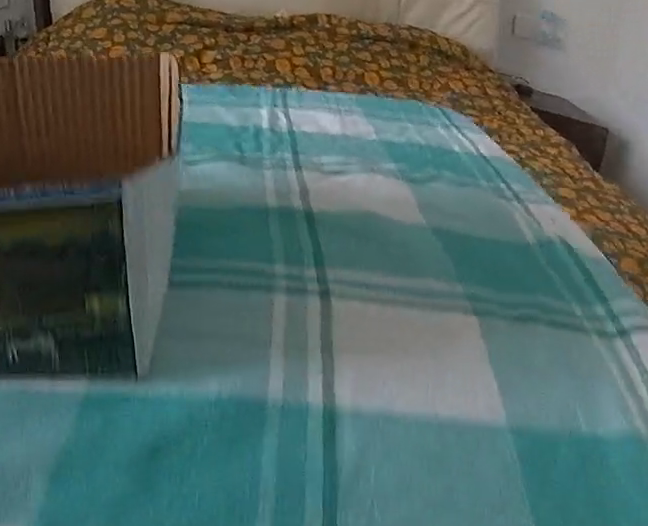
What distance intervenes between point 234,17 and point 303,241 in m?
1.915

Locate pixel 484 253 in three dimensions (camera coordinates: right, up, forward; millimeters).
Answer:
(100, 10, 377)

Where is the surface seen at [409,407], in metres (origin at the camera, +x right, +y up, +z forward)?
(0.036, -0.056, 0.246)

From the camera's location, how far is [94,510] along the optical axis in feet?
0.583

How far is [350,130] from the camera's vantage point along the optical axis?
0.562 m

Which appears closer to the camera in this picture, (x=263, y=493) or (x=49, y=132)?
(x=263, y=493)

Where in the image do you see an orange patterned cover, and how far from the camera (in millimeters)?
(339,41), 2046 millimeters

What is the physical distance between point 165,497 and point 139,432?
1.25 inches

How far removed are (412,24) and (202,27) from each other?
78.0 centimetres

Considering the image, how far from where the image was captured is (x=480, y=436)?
0.782ft

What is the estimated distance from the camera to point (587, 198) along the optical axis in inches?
54.33

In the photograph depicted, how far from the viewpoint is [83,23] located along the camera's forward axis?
1.886 meters

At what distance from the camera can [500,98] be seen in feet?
6.638

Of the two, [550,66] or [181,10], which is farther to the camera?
[550,66]

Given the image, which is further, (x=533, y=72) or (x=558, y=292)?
(x=533, y=72)

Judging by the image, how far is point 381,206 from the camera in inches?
16.22

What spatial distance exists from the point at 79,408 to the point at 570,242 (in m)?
0.340

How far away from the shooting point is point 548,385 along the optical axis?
0.275 meters
